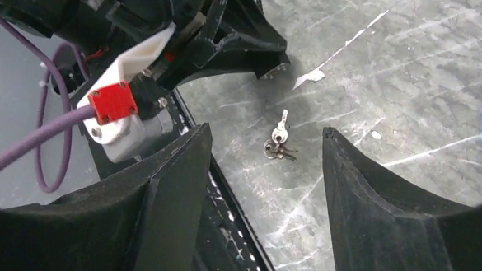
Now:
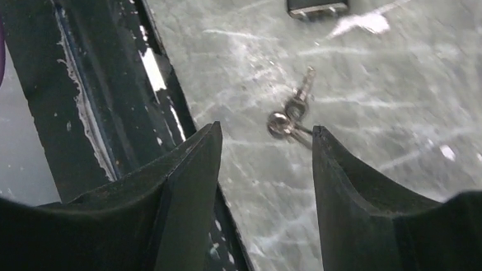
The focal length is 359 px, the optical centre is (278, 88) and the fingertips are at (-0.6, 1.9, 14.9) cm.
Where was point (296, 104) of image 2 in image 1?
[280, 133]
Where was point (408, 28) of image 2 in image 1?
[335, 72]
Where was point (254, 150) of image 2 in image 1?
[258, 171]
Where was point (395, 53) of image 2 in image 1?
[331, 88]
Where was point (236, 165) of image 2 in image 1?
[248, 185]
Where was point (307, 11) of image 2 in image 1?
[268, 73]
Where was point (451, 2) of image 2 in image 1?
[354, 53]
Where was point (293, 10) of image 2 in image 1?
[260, 77]
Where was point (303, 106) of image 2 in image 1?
[284, 134]
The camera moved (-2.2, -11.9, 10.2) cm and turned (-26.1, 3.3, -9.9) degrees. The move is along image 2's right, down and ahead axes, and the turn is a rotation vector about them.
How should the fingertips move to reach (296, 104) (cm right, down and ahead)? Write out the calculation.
Match in image 1: (280, 133)
Lens distortion: small
With the camera's turn undone = (280, 133) rotated by (26.1, -3.3, 9.9) degrees = (265, -37)
Parallax in y = -37 − 104 = -141 px
Pixels from centre = -37 − 88 = -125 px
Depth = (focal length × move down − pixels from centre × move ahead) / parallax = (359 × (-11.9) − (-125) × 10.2) / (-141) = (-4272.1 − (-1275)) / (-141) = -2997.1 / (-141) = 21.3 cm
Right of the camera = (x − centre x) × depth / focal length = (296 − 278) × 21.3 / 359 = 1.1 cm
Down from the camera = (y − centre y) × depth / focal length = (104 − 88) × 21.3 / 359 = 0.9 cm
Offset = (right, down, depth) − fingertips = (1.1, 0.9, 21.3) − (-0.6, 1.9, 14.9) = (1.7, -1.0, 6.4) cm
Would the fingertips close on that exact spot? no
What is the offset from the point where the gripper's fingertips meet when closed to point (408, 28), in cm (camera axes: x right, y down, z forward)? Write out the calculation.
Match in image 1: (335, 72)
Lens distortion: small
With the camera's turn undone = (335, 72) rotated by (26.1, -3.3, 9.9) degrees = (337, -96)
Parallax in y = -96 − 28 = -124 px
Pixels from centre = -96 − 88 = -184 px
Depth = (focal length × move down − pixels from centre × move ahead) / parallax = (359 × (-11.9) − (-184) × 10.2) / (-124) = (-4272.1 − (-1876.8)) / (-124) = -2395.3 / (-124) = 19.3 cm
Right of the camera = (x − centre x) × depth / focal length = (408 − 278) × 19.3 / 359 = 7.0 cm
Down from the camera = (y − centre y) × depth / focal length = (28 − 88) × 19.3 / 359 = -3.2 cm
Offset = (right, down, depth) − fingertips = (7.0, -3.2, 19.3) − (-0.6, 1.9, 14.9) = (7.6, -5.1, 4.4) cm
Would the fingertips close on that exact spot? no
